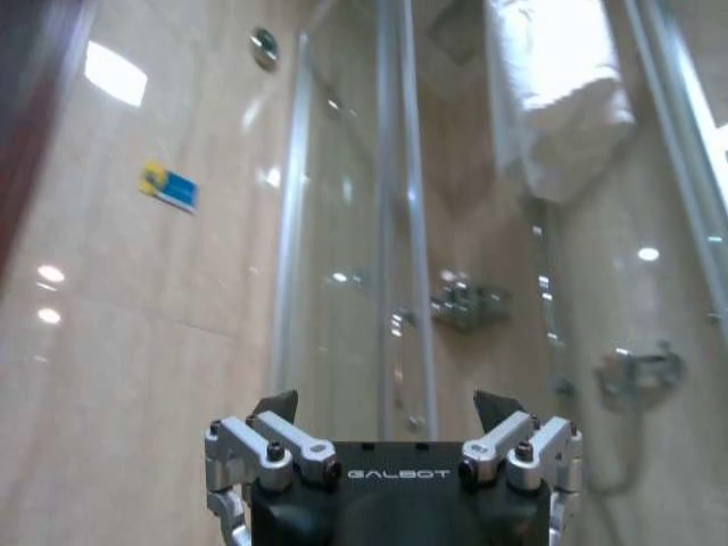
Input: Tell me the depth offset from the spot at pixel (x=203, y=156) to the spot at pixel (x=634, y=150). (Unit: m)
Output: 0.228m
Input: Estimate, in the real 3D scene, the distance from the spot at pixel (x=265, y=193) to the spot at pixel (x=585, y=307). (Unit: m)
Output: 1.031m
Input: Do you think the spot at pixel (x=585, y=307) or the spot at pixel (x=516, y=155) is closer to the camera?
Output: the spot at pixel (x=516, y=155)
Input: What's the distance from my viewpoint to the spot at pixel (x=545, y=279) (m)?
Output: 1.307m
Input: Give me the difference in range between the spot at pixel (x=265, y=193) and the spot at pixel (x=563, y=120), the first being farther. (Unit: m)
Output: 0.544m
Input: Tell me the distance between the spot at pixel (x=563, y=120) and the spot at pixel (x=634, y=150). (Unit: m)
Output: 0.901m
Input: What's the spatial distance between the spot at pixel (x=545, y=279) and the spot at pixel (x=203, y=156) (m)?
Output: 1.133m
